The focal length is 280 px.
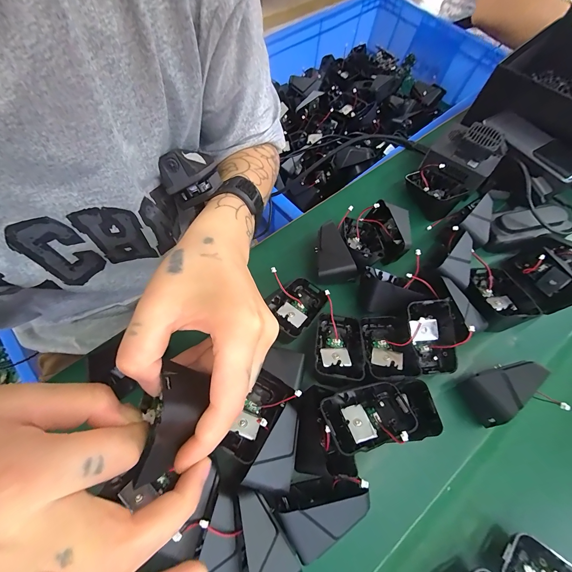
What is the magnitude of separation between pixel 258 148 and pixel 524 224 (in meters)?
0.32

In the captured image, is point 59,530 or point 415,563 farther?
point 415,563

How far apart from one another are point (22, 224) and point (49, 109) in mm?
90

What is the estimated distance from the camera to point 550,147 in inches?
15.60

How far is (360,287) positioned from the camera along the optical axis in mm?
310

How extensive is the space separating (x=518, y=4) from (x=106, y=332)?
862 mm

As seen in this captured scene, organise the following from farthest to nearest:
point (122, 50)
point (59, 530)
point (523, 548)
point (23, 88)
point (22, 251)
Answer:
point (523, 548)
point (22, 251)
point (122, 50)
point (23, 88)
point (59, 530)

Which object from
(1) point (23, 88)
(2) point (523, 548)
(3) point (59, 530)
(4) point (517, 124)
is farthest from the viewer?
(4) point (517, 124)

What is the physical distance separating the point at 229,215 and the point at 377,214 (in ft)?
0.69

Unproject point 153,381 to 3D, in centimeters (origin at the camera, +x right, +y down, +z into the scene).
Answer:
(-7.1, 5.1, 14.6)

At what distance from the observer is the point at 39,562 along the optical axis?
98 mm

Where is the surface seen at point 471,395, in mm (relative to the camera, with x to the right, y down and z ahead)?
(169, 101, 270)

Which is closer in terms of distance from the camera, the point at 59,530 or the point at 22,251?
the point at 59,530

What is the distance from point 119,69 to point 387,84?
0.67 m

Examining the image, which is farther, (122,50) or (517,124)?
(517,124)

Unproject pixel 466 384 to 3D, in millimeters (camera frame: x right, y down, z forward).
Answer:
(165, 91, 272)

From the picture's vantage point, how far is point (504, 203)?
40.1cm

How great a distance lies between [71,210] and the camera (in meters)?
0.19

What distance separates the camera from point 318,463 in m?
0.21

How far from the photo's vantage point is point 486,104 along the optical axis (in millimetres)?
412

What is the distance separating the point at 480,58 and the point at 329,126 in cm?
40.7

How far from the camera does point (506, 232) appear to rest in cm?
34.6

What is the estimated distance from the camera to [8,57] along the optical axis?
0.382 feet
